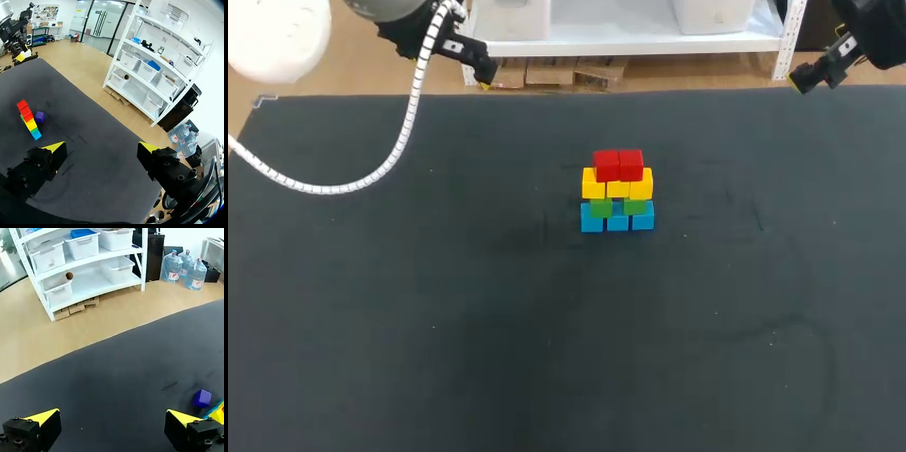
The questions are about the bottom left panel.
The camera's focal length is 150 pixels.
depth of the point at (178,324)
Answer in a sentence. The point at (178,324) lies at roughly 408 mm from the camera.
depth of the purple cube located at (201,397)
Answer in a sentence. The purple cube located at (201,397) lies at roughly 249 mm from the camera.
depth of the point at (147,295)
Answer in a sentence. The point at (147,295) lies at roughly 1594 mm from the camera.
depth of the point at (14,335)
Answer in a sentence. The point at (14,335) lies at roughly 1393 mm from the camera.
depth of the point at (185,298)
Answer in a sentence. The point at (185,298) lies at roughly 1550 mm from the camera.
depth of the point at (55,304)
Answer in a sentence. The point at (55,304) lies at roughly 1374 mm from the camera.
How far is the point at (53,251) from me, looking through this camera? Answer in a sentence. The z-distance from the camera to the point at (53,251) is 951 mm.
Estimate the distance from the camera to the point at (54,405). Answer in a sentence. Relative to the camera, the point at (54,405) sits at a depth of 291 mm.
